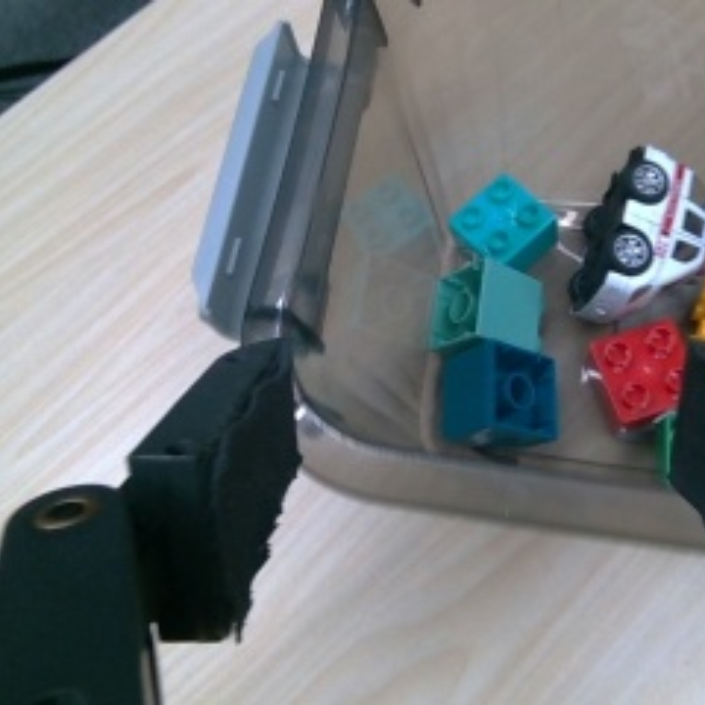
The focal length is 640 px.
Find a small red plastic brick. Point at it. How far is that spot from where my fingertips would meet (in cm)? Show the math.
Where the fingertips would meet: pixel (485, 395), depth ≈ 11.4 cm
Small red plastic brick: pixel (635, 359), depth ≈ 22.7 cm
Ahead = object depth - fingertip depth = 22.7 - 11.4 = 11.3 cm
Right of the fingertips ≈ 6.3 cm
Down from the fingertips ≈ -0.5 cm
Straight-line distance = √(ahead² + right² + down²) = √(11.3² + 6.3² + (-0.5)²) = 12.9 cm
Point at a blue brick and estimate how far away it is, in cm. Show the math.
Location: (503, 227)
Edges: (475, 198), (535, 258)
Span in the image = √((535 - 475)² + (258 - 198)²) = 85 px
Physical span ≈ 3.4 cm
Depth = focal length · physical span / span in the image = 640 · 3.4 / 85 = 25.6 cm
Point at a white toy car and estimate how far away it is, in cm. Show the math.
Location: (650, 227)
Edges: (594, 320), (690, 171)
Span in the image = √((690 - 594)² + (320 - 171)²) = 177 px
Physical span ≈ 6.4 cm
Depth = focal length · physical span / span in the image = 640 · 6.4 / 177 = 23.1 cm
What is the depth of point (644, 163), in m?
0.227
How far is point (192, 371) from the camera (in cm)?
27.7
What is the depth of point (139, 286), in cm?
29.5
